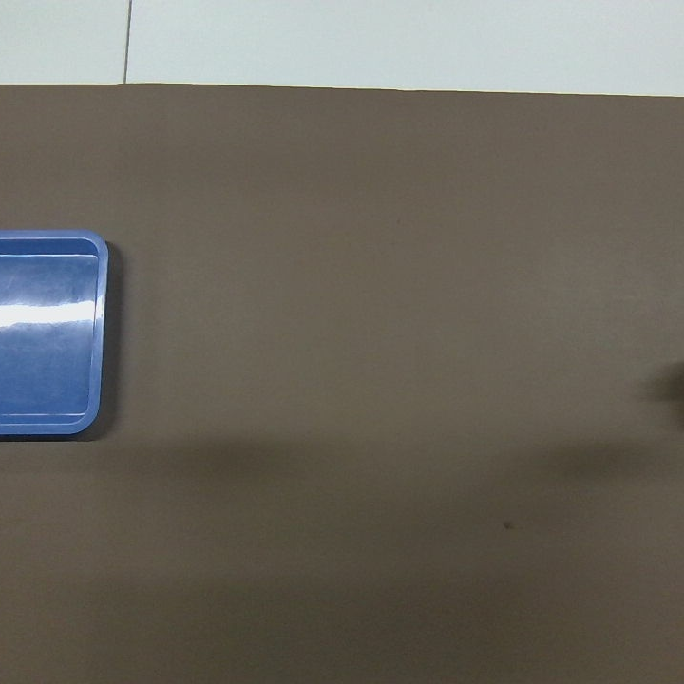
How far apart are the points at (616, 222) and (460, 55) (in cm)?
32.9
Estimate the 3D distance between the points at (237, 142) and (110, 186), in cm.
18.5
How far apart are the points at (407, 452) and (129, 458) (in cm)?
36.2
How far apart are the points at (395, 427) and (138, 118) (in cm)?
56.9
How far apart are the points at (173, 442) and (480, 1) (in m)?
0.768
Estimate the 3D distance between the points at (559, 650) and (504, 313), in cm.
43.9
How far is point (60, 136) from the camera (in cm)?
92.2
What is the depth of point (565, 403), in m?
0.874
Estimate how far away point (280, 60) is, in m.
0.935
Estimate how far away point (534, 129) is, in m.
0.931
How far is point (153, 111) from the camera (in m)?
0.925
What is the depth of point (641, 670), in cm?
82.4
